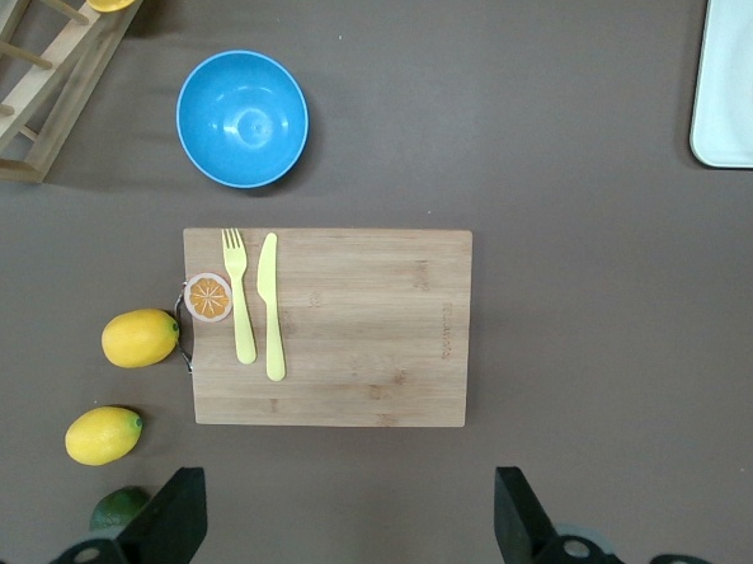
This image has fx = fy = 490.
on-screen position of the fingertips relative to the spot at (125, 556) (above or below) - above
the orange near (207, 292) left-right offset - left 8 inches
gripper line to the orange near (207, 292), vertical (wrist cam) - up 1 inch
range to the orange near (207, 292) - 22 inches
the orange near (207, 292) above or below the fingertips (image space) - above
